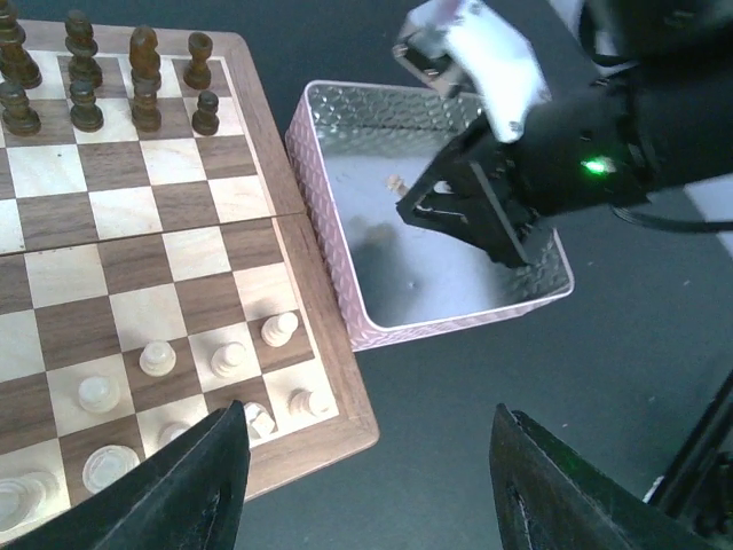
### Identify whichever of the pink metal tin at column 344, row 195 and the surface at column 229, row 287 lies farther from the camera. Use a full sentence.
Of the pink metal tin at column 344, row 195 and the surface at column 229, row 287, the more remote from the camera is the pink metal tin at column 344, row 195.

### What's the depth of the surface at column 422, row 147 in this frame? Use a full sentence.
Measured from the camera, the surface at column 422, row 147 is 373 mm away.

### From this vantage point, how far off is the surface at column 691, row 329? Use a full sentence.
From where the picture was taken, the surface at column 691, row 329 is about 443 mm away.

### What's the range from the camera to the surface at column 293, row 281? Use a full sentence.
The camera is separated from the surface at column 293, row 281 by 261 mm.

### I need to know which is nearer the camera, the surface at column 415, row 447 or the surface at column 40, row 163. Use a full sentence.
Between the surface at column 415, row 447 and the surface at column 40, row 163, the lens is nearest to the surface at column 40, row 163.

### How far away does the surface at column 703, row 486 sit from the point where this was shot? Use a full sentence.
The depth of the surface at column 703, row 486 is 360 mm.

